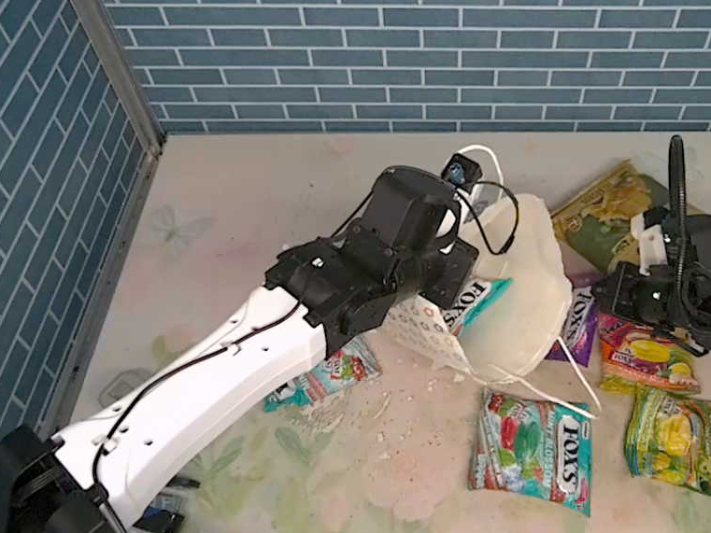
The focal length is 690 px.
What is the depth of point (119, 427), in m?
0.44
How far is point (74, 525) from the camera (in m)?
0.39
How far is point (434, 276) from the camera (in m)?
0.67
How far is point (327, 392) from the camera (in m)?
0.91
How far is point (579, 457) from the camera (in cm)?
85.7
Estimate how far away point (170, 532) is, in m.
0.80
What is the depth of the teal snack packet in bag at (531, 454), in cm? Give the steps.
Edge pixels: (470, 446), (592, 461)
Actual size ~ 15.4 cm
Size in the image = sqrt((592 - 470)**2 + (461 - 446)**2) = 123 px
Distance from the camera = focal length * actual size / size in the image = 690 * 15.4 / 123 = 86.4 cm
